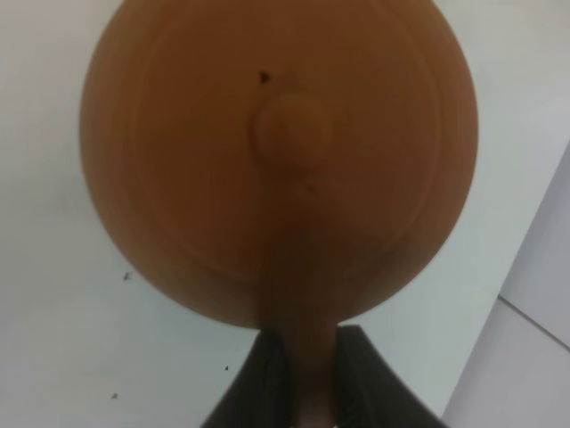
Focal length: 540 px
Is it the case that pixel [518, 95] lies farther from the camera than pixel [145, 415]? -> Yes.
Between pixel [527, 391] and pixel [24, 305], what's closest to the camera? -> The closer one is pixel [24, 305].
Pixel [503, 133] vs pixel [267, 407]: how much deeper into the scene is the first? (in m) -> Looks like 0.30 metres.
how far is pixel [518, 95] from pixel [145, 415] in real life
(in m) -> Around 0.32 metres.
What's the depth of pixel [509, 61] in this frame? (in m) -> Somewhere near 0.35 metres.
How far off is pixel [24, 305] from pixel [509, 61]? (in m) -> The distance is about 0.31 metres.
